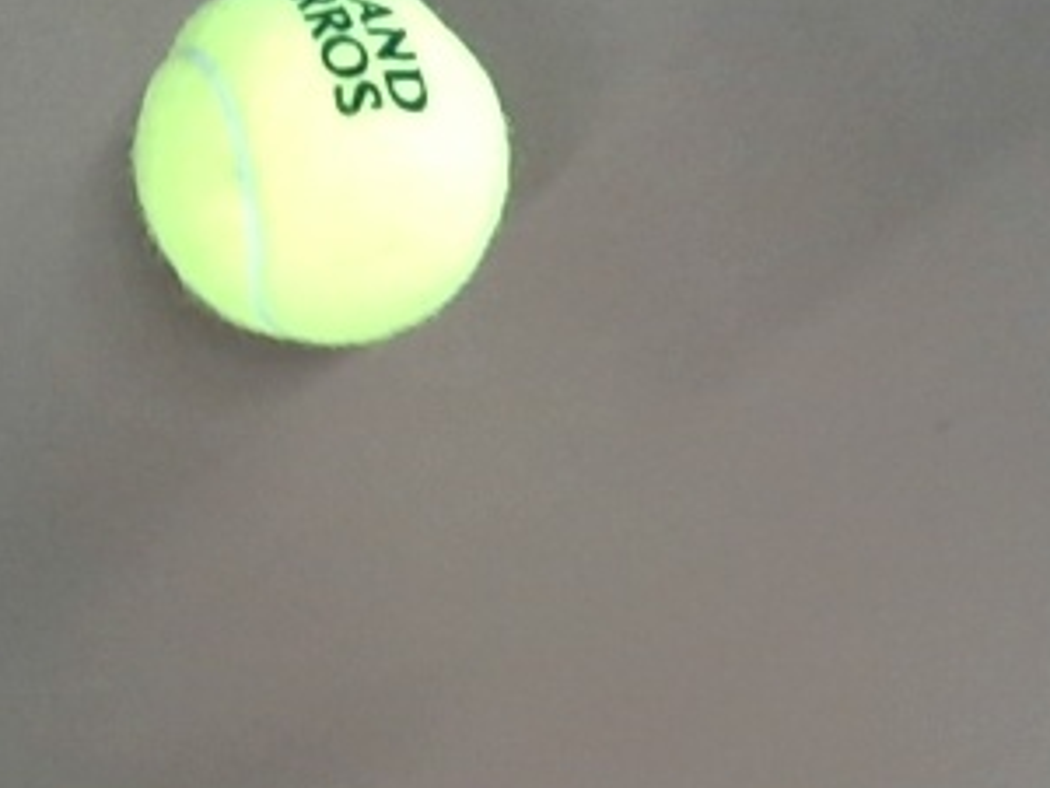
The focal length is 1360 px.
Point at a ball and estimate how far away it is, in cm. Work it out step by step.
Position in the image: (320, 162)
Edge pixels: (156, 74), (491, 242)
Span in pixels = sqrt((491 - 156)^2 + (242 - 74)^2) = 375 px
Physical span: about 6.6 cm
Depth = focal length * physical span / span in pixels = 1360 * 6.6 / 375 = 23.9 cm
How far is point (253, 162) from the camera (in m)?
0.228
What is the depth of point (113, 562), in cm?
30.6
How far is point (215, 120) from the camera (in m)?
0.228
